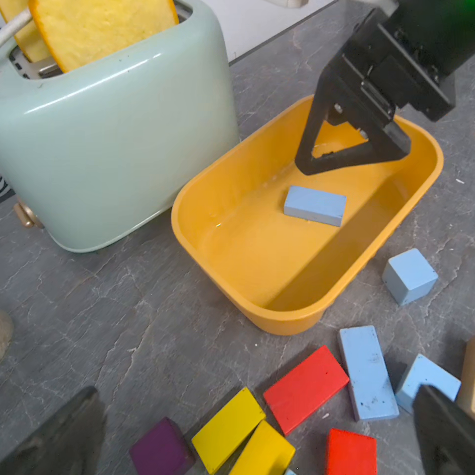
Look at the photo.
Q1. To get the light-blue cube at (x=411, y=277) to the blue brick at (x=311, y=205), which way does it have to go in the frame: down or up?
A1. up

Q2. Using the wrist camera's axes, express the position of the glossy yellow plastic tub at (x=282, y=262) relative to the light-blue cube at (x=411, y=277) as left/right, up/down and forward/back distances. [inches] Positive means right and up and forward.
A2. (-4.1, 0.1, 1.8)

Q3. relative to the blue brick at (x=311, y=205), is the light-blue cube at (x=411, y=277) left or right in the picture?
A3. right

